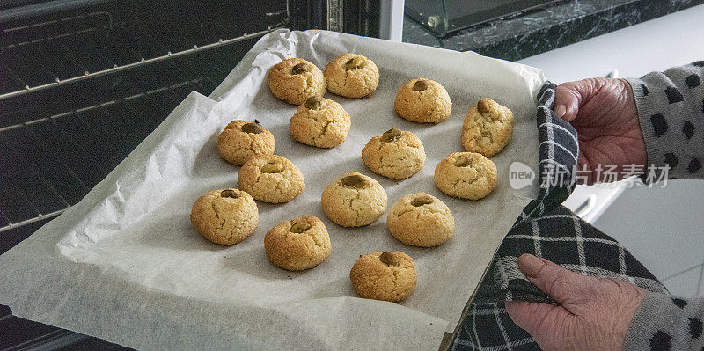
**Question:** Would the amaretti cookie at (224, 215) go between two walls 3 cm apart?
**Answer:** nope

